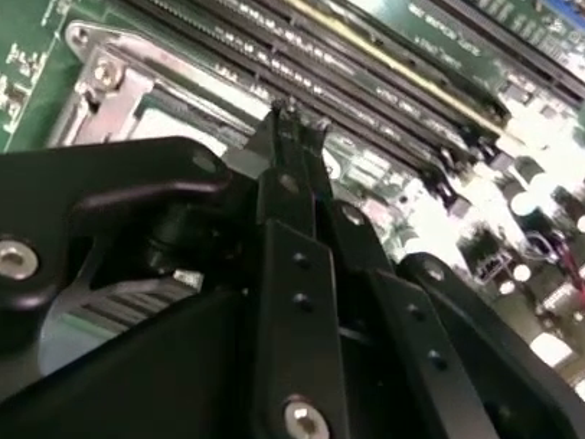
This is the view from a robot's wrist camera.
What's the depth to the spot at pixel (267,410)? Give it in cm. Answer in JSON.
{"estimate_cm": 6.6}
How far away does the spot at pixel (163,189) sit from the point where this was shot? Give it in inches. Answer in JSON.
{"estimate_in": 4.0}
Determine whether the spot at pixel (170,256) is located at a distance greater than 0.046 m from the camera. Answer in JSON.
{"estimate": true}
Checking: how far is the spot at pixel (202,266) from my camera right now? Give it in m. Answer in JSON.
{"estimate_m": 0.114}
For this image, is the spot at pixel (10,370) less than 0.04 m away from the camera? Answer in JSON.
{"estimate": false}
